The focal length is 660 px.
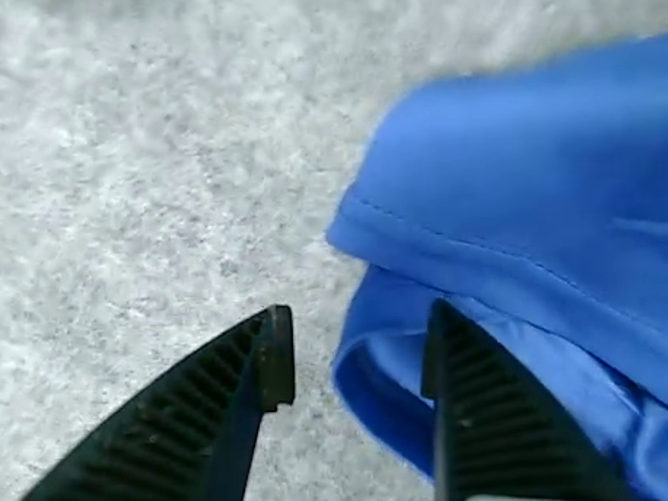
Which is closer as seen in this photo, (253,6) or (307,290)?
(253,6)

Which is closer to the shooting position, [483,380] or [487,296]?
[483,380]

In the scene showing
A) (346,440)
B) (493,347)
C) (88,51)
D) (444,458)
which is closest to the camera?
(444,458)

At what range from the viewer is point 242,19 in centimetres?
13.8

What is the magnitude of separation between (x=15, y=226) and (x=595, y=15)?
140 millimetres

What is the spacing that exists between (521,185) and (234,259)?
0.069m

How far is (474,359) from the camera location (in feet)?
0.365

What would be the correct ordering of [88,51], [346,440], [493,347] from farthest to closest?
[346,440] → [88,51] → [493,347]

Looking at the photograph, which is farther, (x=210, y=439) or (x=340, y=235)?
(x=340, y=235)

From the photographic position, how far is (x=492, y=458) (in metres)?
0.089

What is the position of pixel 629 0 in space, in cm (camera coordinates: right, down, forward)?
(6.1, -5.2, 13.8)

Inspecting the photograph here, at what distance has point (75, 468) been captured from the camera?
0.088 metres

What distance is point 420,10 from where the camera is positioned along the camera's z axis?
0.138 meters

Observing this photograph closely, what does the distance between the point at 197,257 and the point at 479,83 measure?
7.7 cm

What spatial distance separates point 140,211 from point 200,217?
14 millimetres

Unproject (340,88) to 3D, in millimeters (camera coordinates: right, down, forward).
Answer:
(1, -36, 145)

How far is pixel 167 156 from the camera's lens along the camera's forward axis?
0.495ft

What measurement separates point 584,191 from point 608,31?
0.034 meters

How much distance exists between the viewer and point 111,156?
0.151m

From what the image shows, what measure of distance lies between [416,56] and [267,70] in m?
0.032

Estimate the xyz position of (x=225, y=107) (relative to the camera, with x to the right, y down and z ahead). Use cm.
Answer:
(-2.4, -3.2, 14.6)

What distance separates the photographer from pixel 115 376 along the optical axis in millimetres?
178

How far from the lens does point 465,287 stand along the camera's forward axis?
6.04 inches
